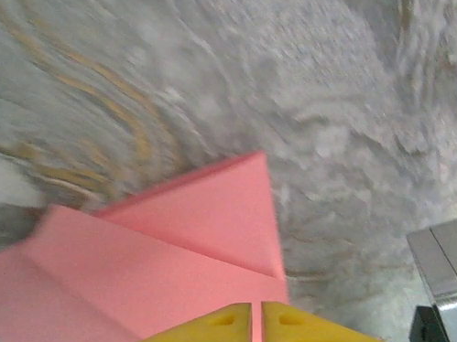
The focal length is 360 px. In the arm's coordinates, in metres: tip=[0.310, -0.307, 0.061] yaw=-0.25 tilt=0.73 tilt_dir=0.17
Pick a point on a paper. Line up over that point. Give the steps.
Paper: at (92, 286)
Where the gripper would land: (175, 268)
Gap right in the picture ≈ -0.028 m
Gap up in the picture ≈ 0.001 m
Picture right, in the arm's axes = (cos(yaw), sin(yaw)) = (cos(-0.25), sin(-0.25)) = (0.969, -0.247)
Picture up, in the arm's axes = (-sin(yaw), cos(yaw)) = (0.247, 0.969)
Move = gap right × picture right + gap up × picture up = -0.028 × (0.969, -0.247) + 0.001 × (0.247, 0.969) = (-0.027, 0.008) m
Goal = tip + move = (0.310, -0.307) + (-0.027, 0.008) = (0.283, -0.299) m
Distance to move = √((-0.027)² + 0.008²) = 0.028 m
Lined up before the move (within 0.02 m)? 0.028 ≥ 0.02, so no
